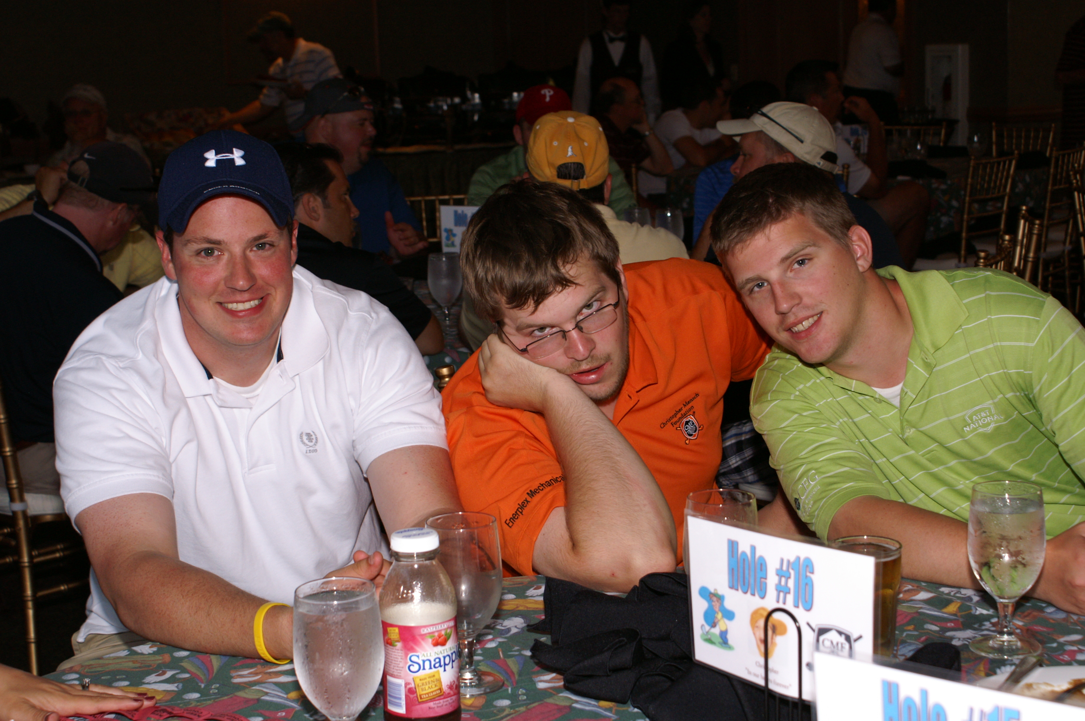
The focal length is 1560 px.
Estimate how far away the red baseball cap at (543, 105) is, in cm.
468.0
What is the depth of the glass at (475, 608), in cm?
154.2
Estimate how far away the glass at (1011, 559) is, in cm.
168.0
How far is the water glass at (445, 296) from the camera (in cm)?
343.0
